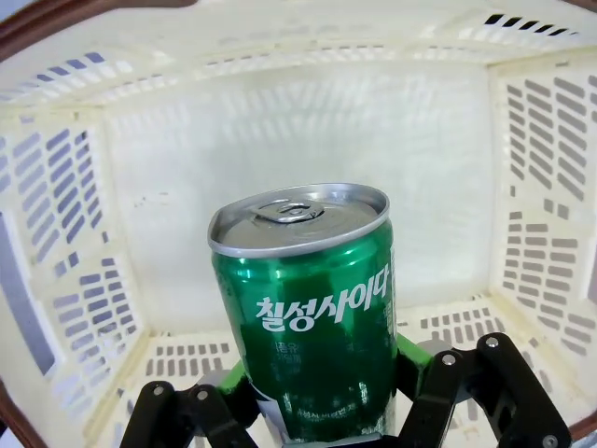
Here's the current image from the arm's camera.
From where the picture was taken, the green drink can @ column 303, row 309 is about 0.086m away.
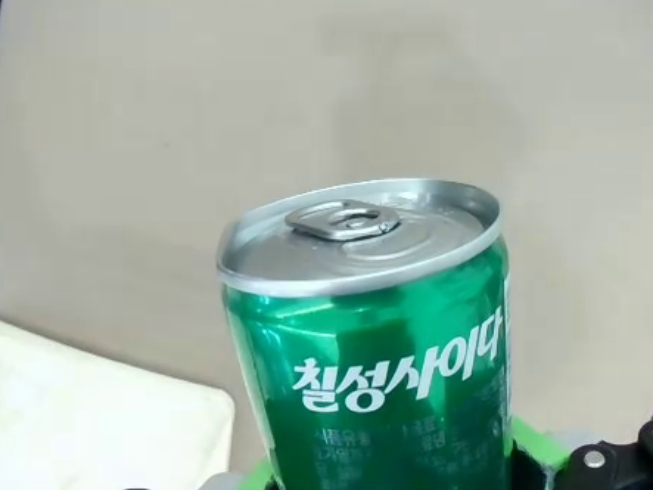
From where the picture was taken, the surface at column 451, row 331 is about 0.087m away.
